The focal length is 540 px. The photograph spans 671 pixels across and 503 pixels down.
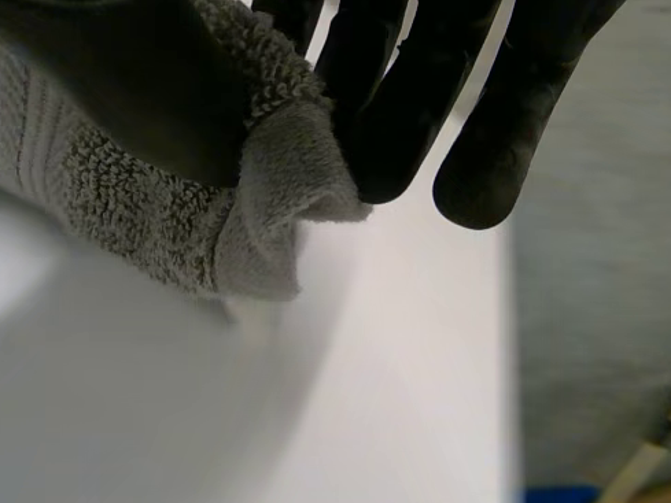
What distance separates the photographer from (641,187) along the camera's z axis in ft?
2.067

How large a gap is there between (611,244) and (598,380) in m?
0.238

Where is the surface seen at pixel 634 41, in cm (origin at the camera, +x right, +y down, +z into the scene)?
(30.2, -21.3, 55.3)

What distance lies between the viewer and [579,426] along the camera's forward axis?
2.868 feet

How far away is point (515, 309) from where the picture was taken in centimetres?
77.1

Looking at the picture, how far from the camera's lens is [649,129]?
59.4cm

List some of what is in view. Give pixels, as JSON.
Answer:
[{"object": "table", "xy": [77, 457]}, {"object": "towel", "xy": [118, 200]}]

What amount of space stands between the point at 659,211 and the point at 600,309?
15.5 cm

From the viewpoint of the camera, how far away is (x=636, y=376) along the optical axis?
0.781 metres

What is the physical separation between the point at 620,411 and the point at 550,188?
0.393m

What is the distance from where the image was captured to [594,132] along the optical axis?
612mm

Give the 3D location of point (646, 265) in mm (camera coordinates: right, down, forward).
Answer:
(379, 16, 679)

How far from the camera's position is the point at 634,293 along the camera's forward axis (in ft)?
2.314

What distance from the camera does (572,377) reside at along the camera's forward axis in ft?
2.681
